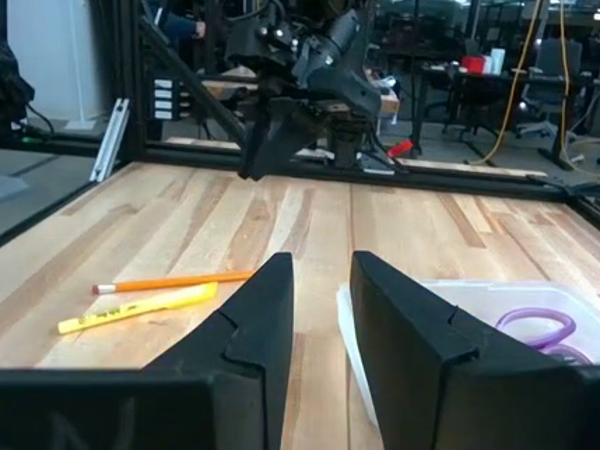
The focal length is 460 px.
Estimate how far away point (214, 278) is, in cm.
44.6
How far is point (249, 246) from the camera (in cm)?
52.2
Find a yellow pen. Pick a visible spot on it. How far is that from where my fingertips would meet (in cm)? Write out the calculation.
Where the fingertips would meet: at (332, 275), depth ≈ 10.9 cm
Yellow pen: at (174, 299), depth ≈ 40.8 cm
Ahead = object depth - fingertip depth = 40.8 - 10.9 = 29.9 cm
Right of the fingertips ≈ -11.3 cm
Down from the fingertips ≈ 7.3 cm
Distance = √(ahead² + right² + down²) = √(29.9² + (-11.3)² + 7.3²) = 32.8 cm
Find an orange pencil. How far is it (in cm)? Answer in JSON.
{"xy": [133, 285], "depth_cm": 42.3}
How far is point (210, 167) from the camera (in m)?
0.784
